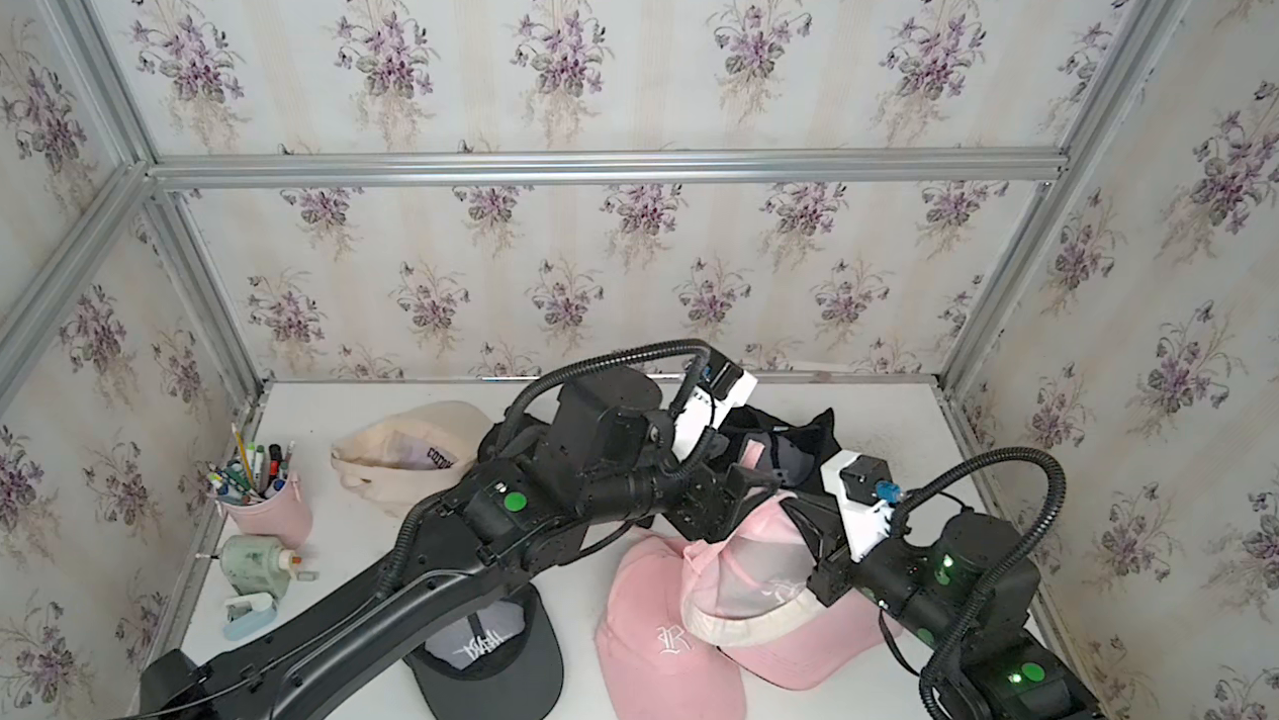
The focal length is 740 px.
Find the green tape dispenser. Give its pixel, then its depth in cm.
(256, 565), 92.5 cm
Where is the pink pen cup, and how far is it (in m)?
(256, 487), 0.990 m
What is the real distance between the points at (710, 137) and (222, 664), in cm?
85.6
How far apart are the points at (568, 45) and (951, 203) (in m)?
0.579
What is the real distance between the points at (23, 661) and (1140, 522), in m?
1.276
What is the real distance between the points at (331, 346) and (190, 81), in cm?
42.9
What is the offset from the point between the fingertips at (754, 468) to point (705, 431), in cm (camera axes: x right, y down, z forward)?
-4.5, -3.4, 0.1
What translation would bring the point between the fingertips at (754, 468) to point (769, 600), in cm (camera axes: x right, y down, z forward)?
4.8, 14.6, 13.6
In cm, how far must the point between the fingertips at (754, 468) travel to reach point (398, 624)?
35.3
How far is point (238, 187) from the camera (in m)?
1.010
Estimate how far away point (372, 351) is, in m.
1.229
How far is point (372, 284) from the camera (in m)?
1.146
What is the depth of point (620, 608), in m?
0.908
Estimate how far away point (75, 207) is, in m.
0.861
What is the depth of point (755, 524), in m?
0.744
